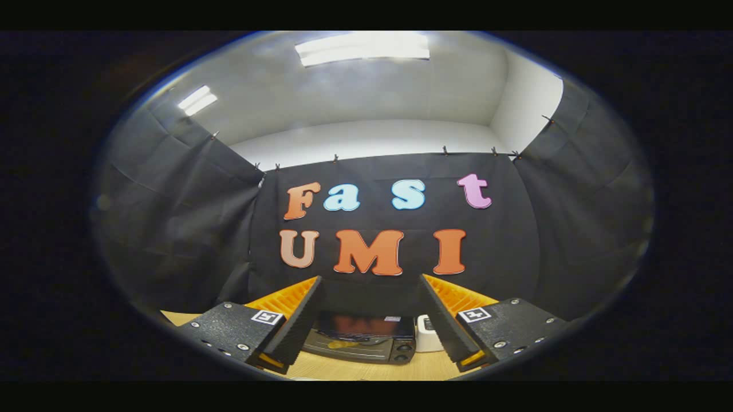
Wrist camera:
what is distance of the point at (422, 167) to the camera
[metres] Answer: 1.153m.
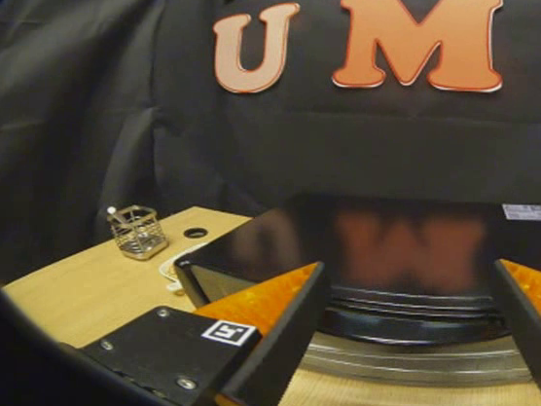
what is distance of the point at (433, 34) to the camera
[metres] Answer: 0.528m.
